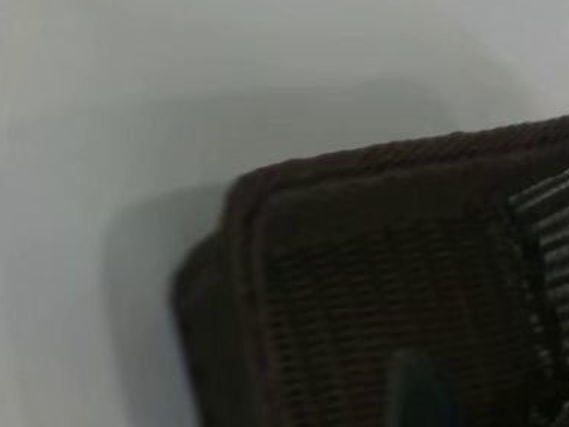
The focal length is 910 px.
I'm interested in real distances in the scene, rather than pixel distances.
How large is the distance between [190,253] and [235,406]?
8.8 centimetres

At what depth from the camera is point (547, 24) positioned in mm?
645

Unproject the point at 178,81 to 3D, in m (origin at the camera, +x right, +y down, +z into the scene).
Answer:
(-0.055, -0.068, 0.473)

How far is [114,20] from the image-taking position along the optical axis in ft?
1.511

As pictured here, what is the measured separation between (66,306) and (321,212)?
123 mm

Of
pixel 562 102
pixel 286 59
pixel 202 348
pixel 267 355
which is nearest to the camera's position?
pixel 267 355

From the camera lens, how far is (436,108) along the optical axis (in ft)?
1.872

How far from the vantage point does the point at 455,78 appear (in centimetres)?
58.5

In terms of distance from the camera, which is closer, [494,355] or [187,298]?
[187,298]

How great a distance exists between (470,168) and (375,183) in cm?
6.1

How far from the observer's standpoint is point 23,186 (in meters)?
0.416

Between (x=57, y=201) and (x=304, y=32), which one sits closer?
(x=57, y=201)

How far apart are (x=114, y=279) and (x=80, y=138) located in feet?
0.227

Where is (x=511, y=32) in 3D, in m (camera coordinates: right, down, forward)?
(0.154, -0.123, 0.623)

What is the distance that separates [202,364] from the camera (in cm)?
41.6

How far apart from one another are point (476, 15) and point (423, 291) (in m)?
0.208

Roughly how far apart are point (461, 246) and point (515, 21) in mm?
187

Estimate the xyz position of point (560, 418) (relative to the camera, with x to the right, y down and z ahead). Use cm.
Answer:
(15.7, 11.7, 53.0)

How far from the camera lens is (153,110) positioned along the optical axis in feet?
1.514

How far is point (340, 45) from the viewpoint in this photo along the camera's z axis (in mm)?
539

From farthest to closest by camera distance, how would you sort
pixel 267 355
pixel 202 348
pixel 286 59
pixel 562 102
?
pixel 562 102 → pixel 286 59 → pixel 202 348 → pixel 267 355

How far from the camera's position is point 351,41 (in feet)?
1.785

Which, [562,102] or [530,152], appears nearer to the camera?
[530,152]
